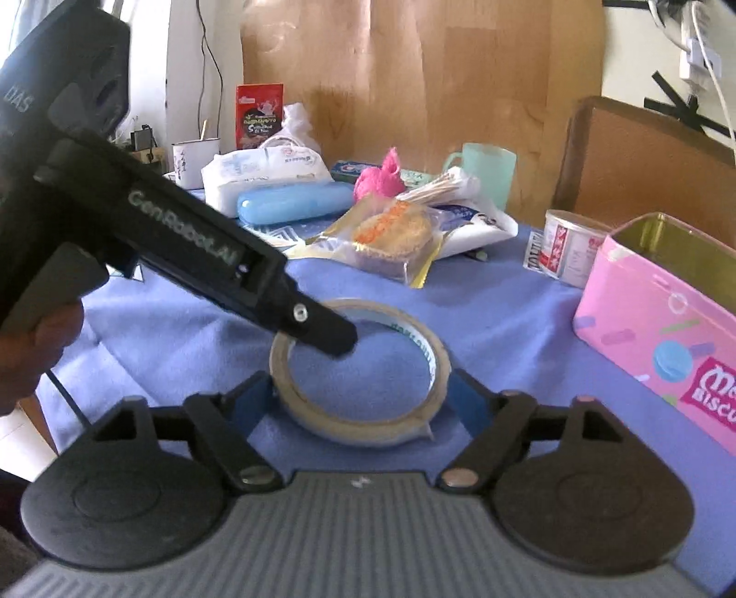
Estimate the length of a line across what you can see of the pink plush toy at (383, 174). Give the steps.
Physical span ≈ 4.9 cm
Edge pixels: (355, 180), (400, 171)
Span in the image = √((400 - 355)² + (180 - 171)²) = 46 px
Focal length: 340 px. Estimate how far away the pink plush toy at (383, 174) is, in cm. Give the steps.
Depth = focal length × physical span / span in the image = 340 × 4.9 / 46 = 36.2 cm
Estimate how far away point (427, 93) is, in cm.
51.0
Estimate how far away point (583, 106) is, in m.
0.370
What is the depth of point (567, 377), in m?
0.164
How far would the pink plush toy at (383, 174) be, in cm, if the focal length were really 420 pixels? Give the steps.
Depth = focal length × physical span / span in the image = 420 × 4.9 / 46 = 44.7 cm
